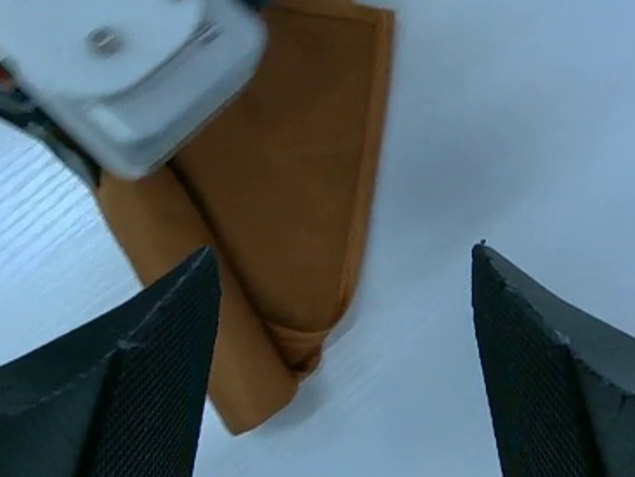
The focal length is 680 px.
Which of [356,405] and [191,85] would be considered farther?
[356,405]

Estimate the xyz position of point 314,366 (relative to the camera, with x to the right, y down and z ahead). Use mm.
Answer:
(-1, 56, 305)

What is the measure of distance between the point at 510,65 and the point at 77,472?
0.275 meters

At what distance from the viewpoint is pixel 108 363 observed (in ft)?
0.287

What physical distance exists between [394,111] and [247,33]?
0.555 feet

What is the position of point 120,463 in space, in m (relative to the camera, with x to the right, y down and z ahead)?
(-0.025, 0.029, 0.091)

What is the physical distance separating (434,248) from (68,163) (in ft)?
0.519

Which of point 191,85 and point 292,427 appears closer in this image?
point 191,85

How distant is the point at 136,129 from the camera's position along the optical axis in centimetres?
14.0

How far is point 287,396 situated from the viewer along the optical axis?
292mm

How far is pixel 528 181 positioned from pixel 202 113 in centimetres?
19.4

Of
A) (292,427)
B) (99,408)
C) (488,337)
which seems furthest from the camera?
(292,427)

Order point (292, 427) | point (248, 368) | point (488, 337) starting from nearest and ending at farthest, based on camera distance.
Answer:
point (488, 337) < point (248, 368) < point (292, 427)

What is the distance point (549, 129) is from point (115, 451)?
262 millimetres

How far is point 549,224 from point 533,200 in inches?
0.51

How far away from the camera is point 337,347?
0.306m

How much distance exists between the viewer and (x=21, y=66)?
132 millimetres

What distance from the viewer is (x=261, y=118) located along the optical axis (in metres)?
0.309

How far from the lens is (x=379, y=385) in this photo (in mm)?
305

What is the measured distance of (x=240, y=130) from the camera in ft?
1.015

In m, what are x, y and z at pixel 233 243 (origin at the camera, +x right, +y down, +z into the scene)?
(-0.037, 0.002, 0.309)

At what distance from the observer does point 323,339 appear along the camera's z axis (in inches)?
11.95
